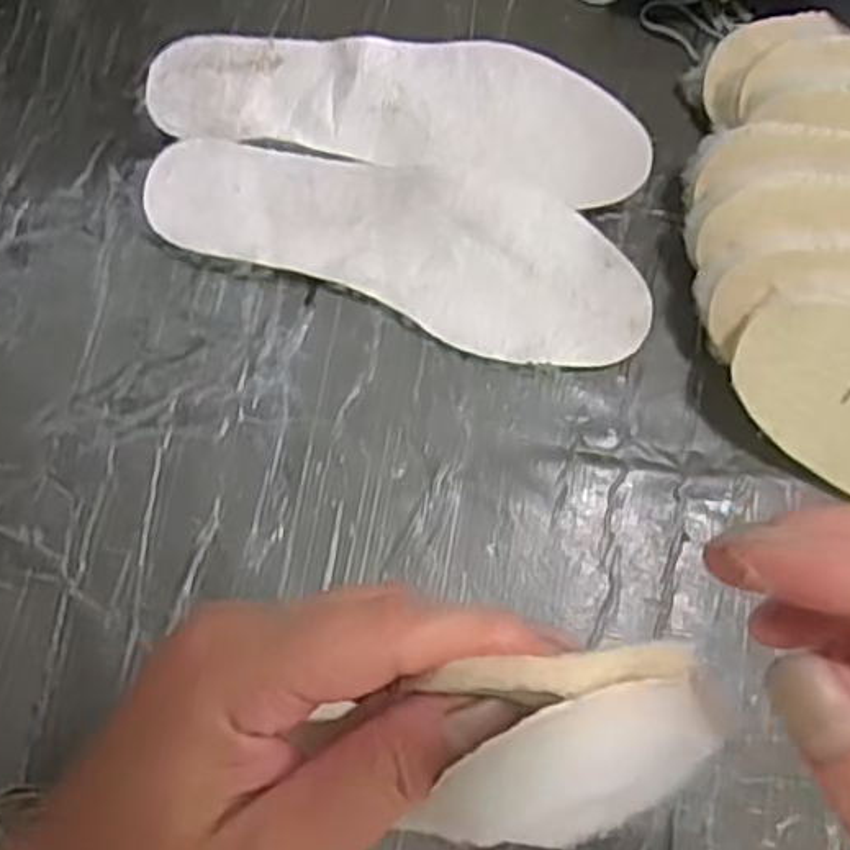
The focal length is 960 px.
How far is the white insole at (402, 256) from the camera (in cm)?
54.1
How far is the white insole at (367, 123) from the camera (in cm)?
55.5
